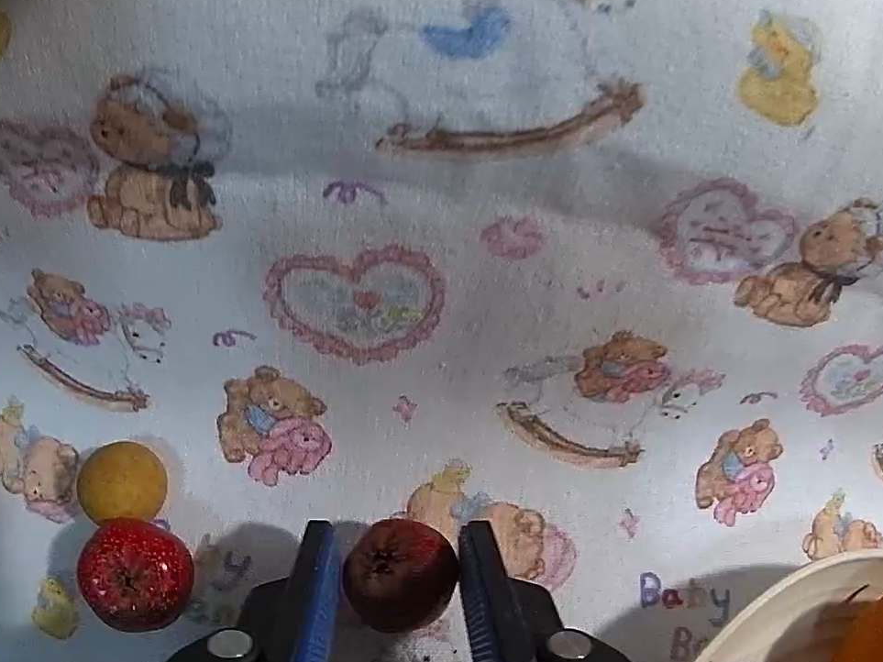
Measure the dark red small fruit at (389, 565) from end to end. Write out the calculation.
Actual size ≈ 2.3 cm
Edges: (360, 536), (439, 615)
Apparent size = √((439 − 360)² + (615 − 536)²) = 112 px
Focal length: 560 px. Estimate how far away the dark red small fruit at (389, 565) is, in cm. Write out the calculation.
Depth = focal length × actual size ÷ apparent size = 560 × 2.3 ÷ 112 = 11.5 cm
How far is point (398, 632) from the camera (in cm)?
11.3
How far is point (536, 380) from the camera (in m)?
0.10
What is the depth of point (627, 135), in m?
0.06
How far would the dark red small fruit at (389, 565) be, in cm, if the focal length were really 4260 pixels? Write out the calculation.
Depth = focal length × actual size ÷ apparent size = 4260 × 2.3 ÷ 112 = 87.5 cm
